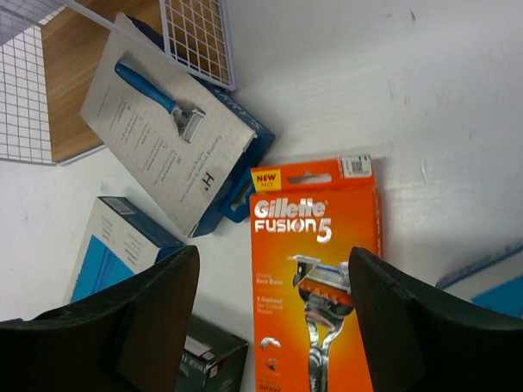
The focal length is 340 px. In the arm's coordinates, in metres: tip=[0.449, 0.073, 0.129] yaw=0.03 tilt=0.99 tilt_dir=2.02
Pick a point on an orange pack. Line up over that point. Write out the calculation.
Orange pack: pixel (314, 210)
Where the gripper would land: (345, 233)
Gap right in the image ~ -0.024 m
Gap up in the image ~ 0.016 m
Image right, in the arm's axes = (cos(yaw), sin(yaw)) = (cos(0.03), sin(0.03)) = (1.000, 0.030)
Image up, in the arm's axes = (-sin(yaw), cos(yaw)) = (-0.030, 1.000)
Move = gap right * image right + gap up * image up = -0.024 * (1.000, 0.030) + 0.016 * (-0.030, 1.000) = (-0.024, 0.015) m
Goal = tip + move = (0.449, 0.073) + (-0.024, 0.015) = (0.425, 0.088) m
Length of the move = sqrt((-0.024)**2 + 0.015**2) = 0.028 m
Lined up before moving (within 0.02 m)? 0.028 >= 0.02, so no
